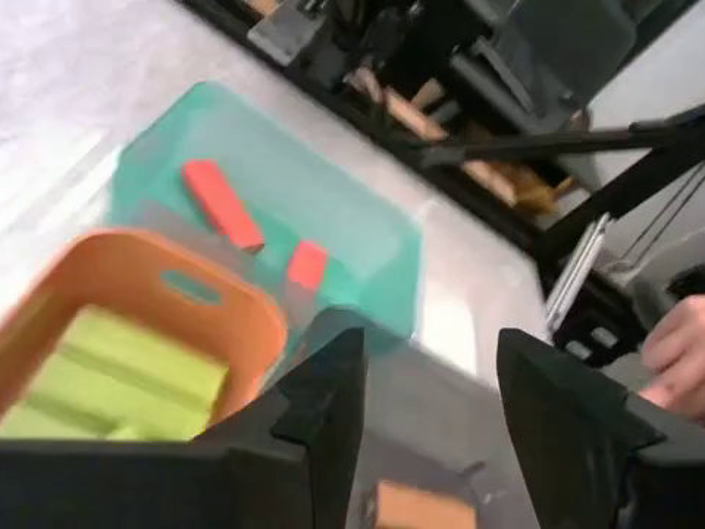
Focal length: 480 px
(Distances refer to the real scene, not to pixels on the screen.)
<question>How far is pixel <226, 38> from pixel <30, 180>? Round it.</question>
<answer>29 centimeters</answer>
<question>What is the distance between the camera and pixel <695, 210>? Round it.</question>
<answer>306 centimeters</answer>
<question>Does pixel <226, 38> or pixel <414, 448> sit farther from the camera?</question>
<answer>pixel <226, 38></answer>
<question>Tell me the distance from the viewpoint to pixel <422, 149>. Round it.</question>
<answer>55 centimeters</answer>
<question>Give me the range from the camera to pixel <575, 180>. Round it.</question>
<answer>84 centimeters</answer>
